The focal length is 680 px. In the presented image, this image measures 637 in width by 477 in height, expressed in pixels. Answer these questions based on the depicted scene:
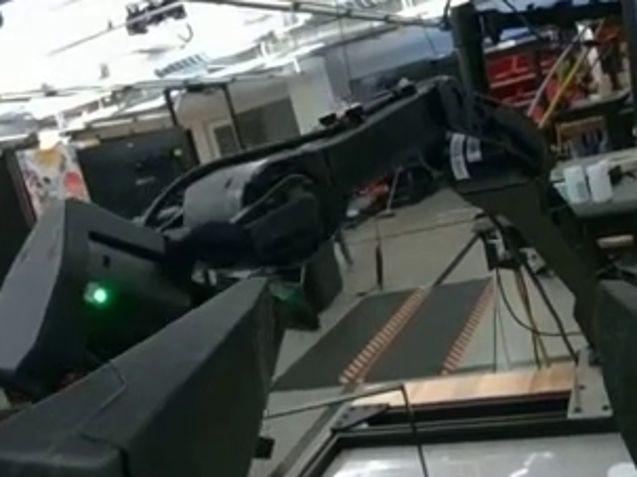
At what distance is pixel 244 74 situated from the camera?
5.00 m

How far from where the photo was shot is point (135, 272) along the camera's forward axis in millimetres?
303

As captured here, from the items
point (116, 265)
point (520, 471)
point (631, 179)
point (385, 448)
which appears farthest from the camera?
point (631, 179)

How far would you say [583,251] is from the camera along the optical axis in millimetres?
576

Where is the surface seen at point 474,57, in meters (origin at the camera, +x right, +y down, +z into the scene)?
(0.275, -0.320, 1.167)

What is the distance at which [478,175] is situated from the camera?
507 mm

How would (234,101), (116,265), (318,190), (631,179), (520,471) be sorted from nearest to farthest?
1. (116,265)
2. (318,190)
3. (520,471)
4. (631,179)
5. (234,101)

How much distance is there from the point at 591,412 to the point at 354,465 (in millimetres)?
275

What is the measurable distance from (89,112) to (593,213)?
4.51 meters

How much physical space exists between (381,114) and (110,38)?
512.2 centimetres

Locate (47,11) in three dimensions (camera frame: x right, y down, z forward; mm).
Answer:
(-1914, -1615, 4869)

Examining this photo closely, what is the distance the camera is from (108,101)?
4940 millimetres

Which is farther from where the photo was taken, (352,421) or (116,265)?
(352,421)

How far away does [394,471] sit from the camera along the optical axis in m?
0.77

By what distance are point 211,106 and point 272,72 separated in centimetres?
51.7

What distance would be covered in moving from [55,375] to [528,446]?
585 millimetres

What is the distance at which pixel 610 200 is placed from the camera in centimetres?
111.0

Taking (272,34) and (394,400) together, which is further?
(272,34)

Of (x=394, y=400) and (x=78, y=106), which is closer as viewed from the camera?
(x=394, y=400)

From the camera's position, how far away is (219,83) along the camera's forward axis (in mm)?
4958

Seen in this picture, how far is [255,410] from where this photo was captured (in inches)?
3.88

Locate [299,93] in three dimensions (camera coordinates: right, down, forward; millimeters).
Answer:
(-135, -1090, 5065)

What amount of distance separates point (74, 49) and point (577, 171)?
181.54 inches
